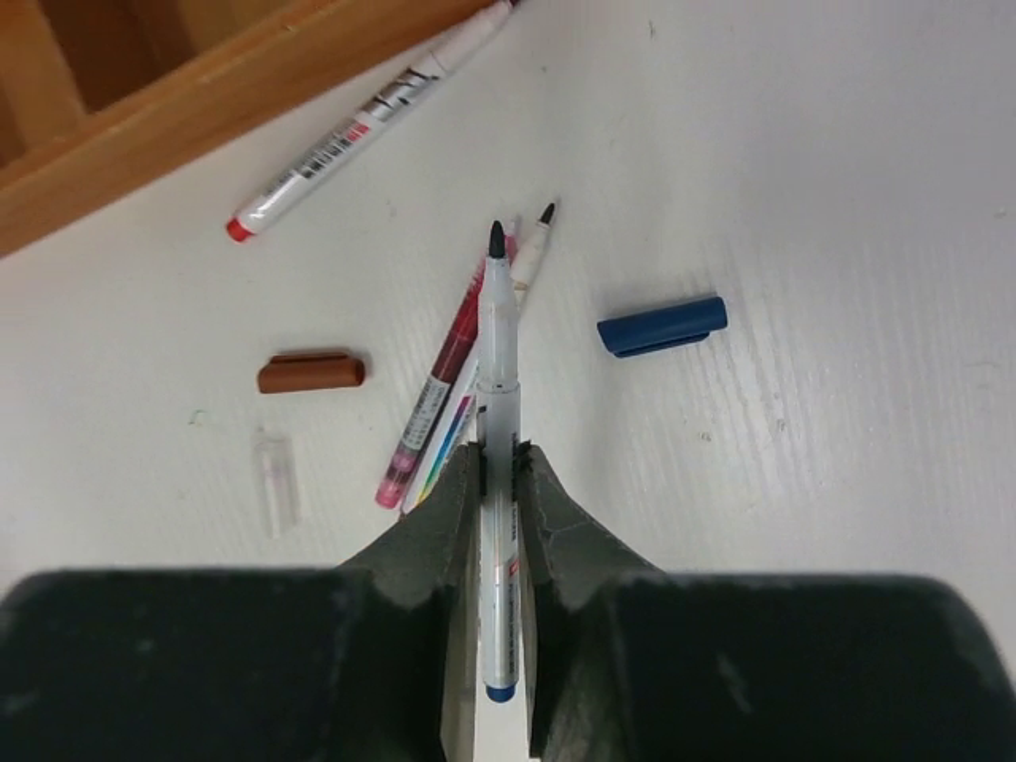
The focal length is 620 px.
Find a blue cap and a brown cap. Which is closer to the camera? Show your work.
Blue cap: pixel (686, 324), depth: about 20.3 cm
Brown cap: pixel (302, 372), depth: about 23.6 cm
Compare the depths: 20.3 < 23.6
Answer: blue cap
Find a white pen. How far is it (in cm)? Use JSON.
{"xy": [499, 416], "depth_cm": 13.7}
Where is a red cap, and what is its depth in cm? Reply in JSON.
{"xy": [234, 229], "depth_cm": 22.8}
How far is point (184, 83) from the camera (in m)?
0.177
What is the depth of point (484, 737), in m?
0.269
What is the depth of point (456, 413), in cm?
22.7
